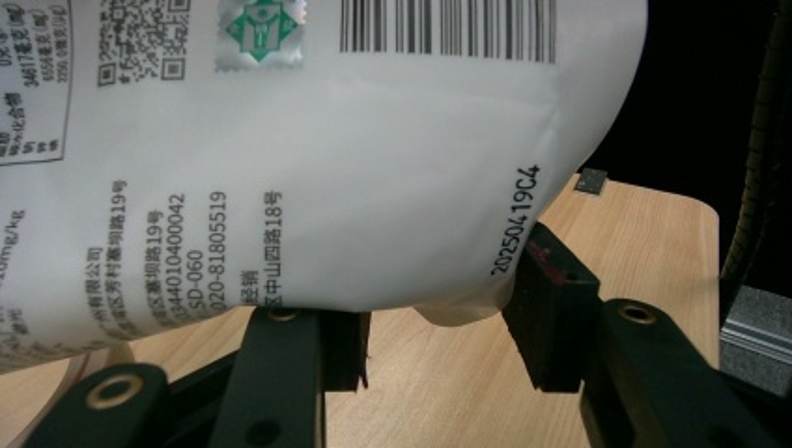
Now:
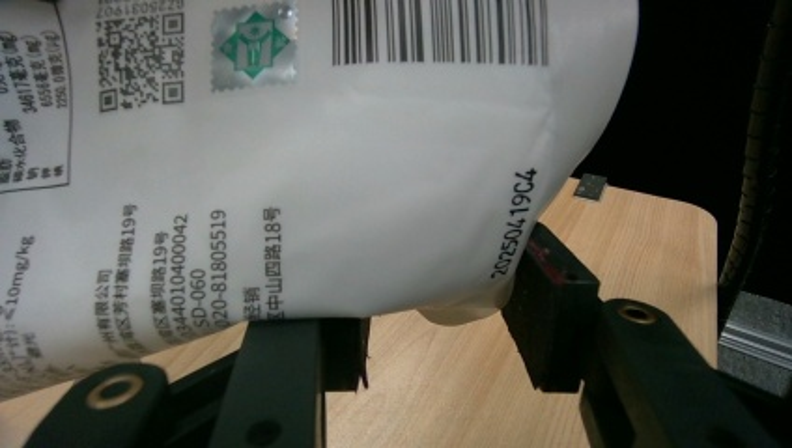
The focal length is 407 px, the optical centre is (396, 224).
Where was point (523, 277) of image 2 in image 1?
on the gripper
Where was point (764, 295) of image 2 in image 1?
[765, 290]
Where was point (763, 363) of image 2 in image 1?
[763, 357]
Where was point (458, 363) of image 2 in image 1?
[457, 358]
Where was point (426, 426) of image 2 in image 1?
[425, 421]
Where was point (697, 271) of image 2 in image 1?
[699, 265]
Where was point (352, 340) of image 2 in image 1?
on the gripper
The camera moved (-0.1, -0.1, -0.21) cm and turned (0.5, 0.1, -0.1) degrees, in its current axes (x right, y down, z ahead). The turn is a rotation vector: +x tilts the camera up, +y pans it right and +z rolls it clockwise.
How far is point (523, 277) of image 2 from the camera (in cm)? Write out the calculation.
Match in image 1: it moves with the camera, so can't triangulate
Depth ≈ 8.2 cm
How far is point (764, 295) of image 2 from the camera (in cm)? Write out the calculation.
Match in image 1: (765, 290)
Lens distortion: small
With the camera's turn undone = (765, 290) rotated by (-0.5, -0.1, 0.1) degrees = (764, 294)
Disparity in y = 294 − 295 = -1 px, too small to triangulate
Depth ≈ 101.6 cm
